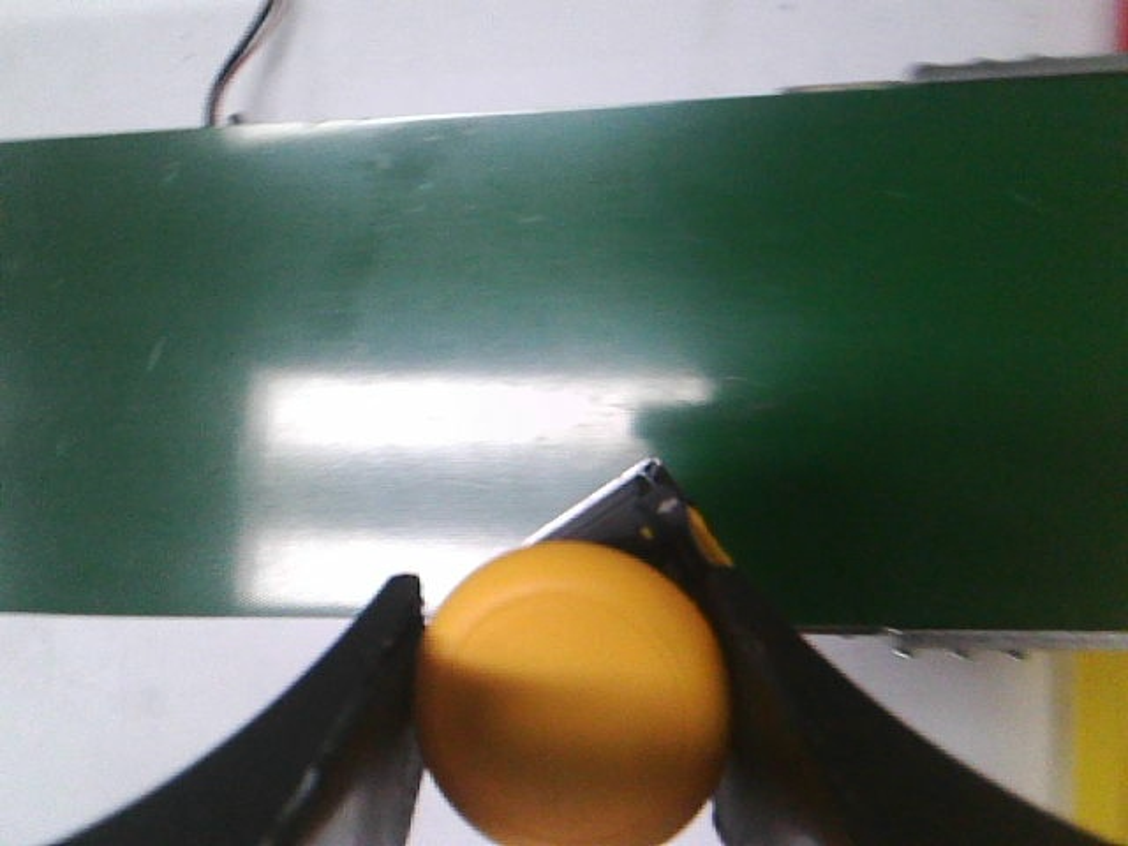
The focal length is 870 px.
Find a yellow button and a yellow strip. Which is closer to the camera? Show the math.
Yellow button: pixel (577, 691), depth ≈ 9.3 cm
Yellow strip: pixel (1104, 741), depth ≈ 26.8 cm
Depths: 9.3 < 26.8
Closer to the camera: yellow button
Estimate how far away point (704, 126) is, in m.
0.245
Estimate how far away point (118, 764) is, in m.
0.341
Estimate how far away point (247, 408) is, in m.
0.264
